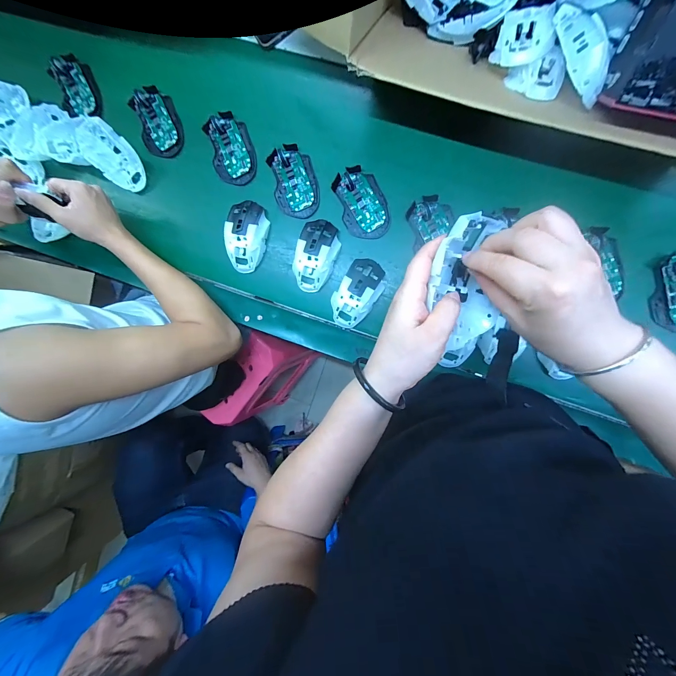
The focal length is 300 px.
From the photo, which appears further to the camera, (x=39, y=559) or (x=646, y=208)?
(x=39, y=559)

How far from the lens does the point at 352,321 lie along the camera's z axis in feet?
1.661

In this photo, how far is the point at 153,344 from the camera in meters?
0.411

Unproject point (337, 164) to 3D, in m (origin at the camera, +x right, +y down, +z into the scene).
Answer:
(-0.001, -0.287, 0.502)

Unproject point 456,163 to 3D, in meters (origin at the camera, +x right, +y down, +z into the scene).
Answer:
(0.185, -0.273, 0.475)

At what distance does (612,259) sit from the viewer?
451 mm

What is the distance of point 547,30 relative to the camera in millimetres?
348

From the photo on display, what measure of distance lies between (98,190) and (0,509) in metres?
0.855

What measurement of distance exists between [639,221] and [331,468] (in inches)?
22.37

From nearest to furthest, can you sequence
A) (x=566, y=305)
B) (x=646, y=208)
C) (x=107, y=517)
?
(x=566, y=305), (x=646, y=208), (x=107, y=517)

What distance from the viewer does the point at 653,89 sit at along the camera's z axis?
0.341m

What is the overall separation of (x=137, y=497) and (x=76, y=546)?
46.2 cm

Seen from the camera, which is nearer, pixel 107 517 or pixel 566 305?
pixel 566 305

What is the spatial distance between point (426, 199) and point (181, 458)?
42.94 inches

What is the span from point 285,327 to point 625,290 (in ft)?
1.750

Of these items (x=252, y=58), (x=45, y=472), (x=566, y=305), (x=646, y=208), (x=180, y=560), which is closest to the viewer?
(x=566, y=305)

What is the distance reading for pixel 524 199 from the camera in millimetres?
456

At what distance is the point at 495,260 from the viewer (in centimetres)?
22.1

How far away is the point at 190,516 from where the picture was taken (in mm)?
951

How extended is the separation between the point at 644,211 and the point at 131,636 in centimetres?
100.3

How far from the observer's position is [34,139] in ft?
1.746

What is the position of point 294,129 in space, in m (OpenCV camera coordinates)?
(-0.074, -0.353, 0.514)
